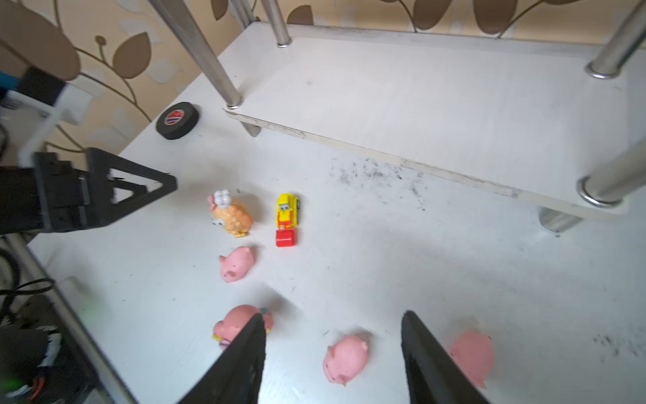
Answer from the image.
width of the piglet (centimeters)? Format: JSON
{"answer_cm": 4.0}
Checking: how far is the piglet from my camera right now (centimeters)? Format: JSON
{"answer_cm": 22.3}
